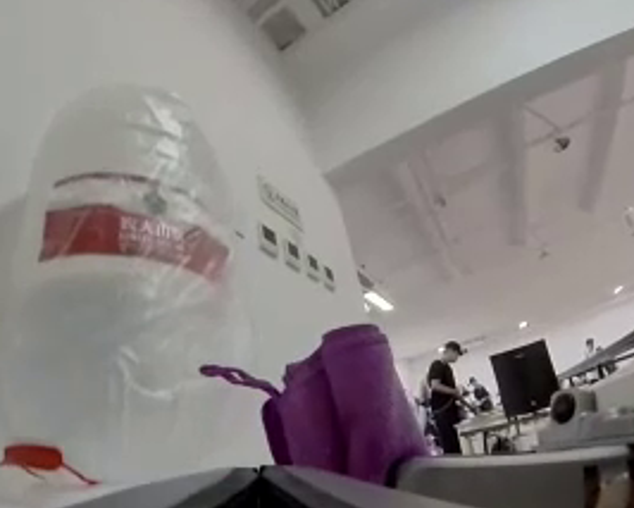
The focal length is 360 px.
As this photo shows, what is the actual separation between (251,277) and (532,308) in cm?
734.3

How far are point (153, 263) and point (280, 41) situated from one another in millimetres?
2614

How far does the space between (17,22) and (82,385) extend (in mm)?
732

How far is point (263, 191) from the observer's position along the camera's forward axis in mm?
1182

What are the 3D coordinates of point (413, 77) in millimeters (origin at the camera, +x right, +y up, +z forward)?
(539, 955, 1877)

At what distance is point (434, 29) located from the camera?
6.260 feet

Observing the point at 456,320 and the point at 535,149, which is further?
the point at 456,320

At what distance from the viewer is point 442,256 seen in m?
5.878

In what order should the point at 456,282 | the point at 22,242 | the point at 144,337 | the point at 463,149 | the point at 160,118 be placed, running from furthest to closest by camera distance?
the point at 456,282
the point at 463,149
the point at 160,118
the point at 22,242
the point at 144,337

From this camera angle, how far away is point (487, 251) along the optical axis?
5.902 metres

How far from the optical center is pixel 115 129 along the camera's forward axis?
0.360m

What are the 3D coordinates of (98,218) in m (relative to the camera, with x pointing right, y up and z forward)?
(-0.202, 0.037, 0.298)

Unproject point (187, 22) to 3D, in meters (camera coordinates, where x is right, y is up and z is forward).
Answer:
(-0.461, 0.891, 1.190)

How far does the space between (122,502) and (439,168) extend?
418.8cm

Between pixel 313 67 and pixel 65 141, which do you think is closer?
pixel 65 141

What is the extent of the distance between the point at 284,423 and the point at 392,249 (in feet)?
17.503

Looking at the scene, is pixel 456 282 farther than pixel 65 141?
Yes

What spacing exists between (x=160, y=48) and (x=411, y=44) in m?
1.546

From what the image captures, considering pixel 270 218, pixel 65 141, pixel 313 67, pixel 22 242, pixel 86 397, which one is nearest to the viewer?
pixel 86 397

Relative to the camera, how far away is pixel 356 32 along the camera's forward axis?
7.186ft

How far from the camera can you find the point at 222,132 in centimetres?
108.7

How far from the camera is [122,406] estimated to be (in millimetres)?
239

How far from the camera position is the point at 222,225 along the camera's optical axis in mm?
427
